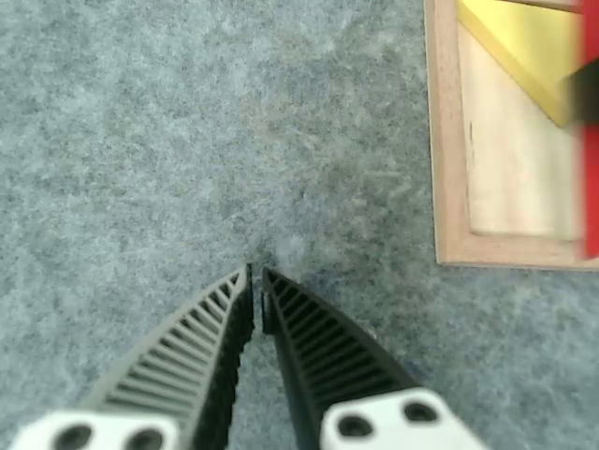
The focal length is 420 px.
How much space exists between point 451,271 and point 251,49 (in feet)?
0.36

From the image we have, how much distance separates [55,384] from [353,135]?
0.430ft

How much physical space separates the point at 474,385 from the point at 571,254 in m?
0.06

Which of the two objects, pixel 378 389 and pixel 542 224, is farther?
pixel 542 224

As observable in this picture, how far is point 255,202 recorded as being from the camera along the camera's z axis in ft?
0.50

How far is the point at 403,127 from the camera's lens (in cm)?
15.7

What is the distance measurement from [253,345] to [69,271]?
6.6 centimetres

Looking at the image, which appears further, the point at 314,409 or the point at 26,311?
the point at 26,311

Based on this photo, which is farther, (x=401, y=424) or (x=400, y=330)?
(x=400, y=330)

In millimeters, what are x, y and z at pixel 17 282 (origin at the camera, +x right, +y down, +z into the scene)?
(-90, 21, 141)

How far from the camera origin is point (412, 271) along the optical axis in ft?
0.48

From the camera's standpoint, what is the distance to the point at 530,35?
16.4 centimetres

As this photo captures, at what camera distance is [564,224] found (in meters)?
0.15

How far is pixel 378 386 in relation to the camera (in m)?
0.08

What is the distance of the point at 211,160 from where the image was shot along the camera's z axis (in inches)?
6.06

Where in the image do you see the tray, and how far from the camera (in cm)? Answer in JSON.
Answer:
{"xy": [448, 141], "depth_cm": 15.0}

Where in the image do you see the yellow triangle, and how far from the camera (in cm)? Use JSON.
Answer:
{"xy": [524, 41], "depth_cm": 16.3}

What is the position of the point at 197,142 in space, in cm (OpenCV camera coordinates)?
(-3.3, -2.8, 15.5)

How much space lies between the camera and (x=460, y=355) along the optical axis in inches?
5.61
